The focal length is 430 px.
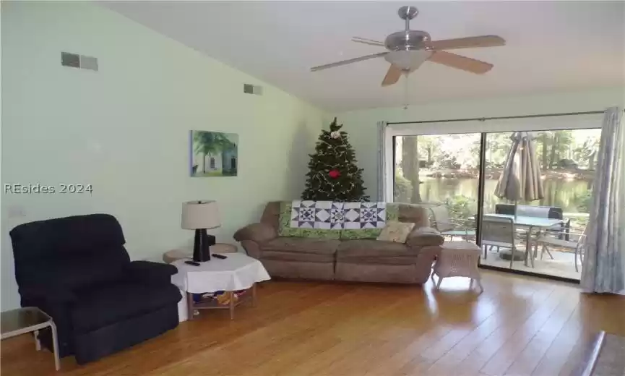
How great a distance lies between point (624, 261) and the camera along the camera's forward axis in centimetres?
458

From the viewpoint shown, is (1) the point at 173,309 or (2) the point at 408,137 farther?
(2) the point at 408,137

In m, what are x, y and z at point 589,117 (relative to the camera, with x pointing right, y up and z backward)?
(3.14, 0.80, -4.83)

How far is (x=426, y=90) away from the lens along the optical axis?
17.9ft

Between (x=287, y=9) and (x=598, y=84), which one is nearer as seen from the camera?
(x=287, y=9)

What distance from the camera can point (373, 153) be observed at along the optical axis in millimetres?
6625

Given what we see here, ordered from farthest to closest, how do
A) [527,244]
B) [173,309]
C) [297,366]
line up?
[527,244]
[173,309]
[297,366]

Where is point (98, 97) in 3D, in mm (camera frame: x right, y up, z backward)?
(-2070, 870, -4121)

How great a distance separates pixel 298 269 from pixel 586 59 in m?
3.64

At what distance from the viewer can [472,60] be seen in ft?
9.58

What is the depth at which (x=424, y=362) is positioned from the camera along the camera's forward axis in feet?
10.2

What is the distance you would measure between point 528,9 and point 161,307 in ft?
12.2

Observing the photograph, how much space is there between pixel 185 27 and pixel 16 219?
2.38 metres

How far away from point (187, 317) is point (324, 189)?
280 cm

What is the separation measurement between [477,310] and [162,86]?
158 inches

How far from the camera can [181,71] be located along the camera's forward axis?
4.82 metres

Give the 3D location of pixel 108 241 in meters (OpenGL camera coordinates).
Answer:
(-1.81, -0.47, -3.77)

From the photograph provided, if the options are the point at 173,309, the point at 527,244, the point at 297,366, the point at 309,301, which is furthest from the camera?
the point at 527,244

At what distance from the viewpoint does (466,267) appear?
475 centimetres

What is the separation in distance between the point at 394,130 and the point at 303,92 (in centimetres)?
147

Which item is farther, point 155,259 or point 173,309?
point 155,259

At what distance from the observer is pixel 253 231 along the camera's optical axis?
5090 millimetres

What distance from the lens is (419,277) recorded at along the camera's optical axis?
189 inches
